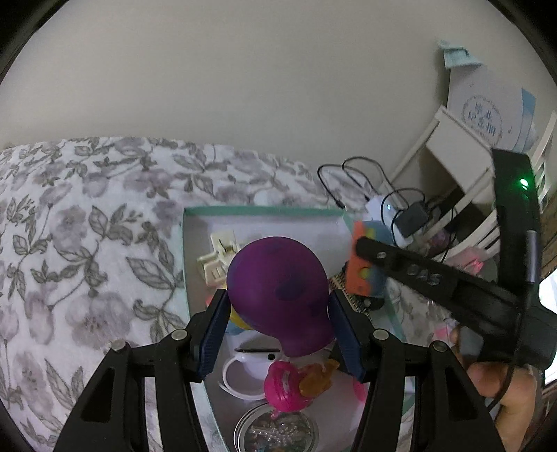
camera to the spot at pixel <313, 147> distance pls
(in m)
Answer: 0.430 metres
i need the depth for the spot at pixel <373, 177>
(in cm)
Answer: 52.8 centimetres
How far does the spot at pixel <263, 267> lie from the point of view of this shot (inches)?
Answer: 4.1 inches
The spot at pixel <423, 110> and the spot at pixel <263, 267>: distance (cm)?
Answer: 53.8 centimetres
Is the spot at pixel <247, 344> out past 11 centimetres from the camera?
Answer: yep
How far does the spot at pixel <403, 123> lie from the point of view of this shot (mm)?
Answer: 388 millimetres
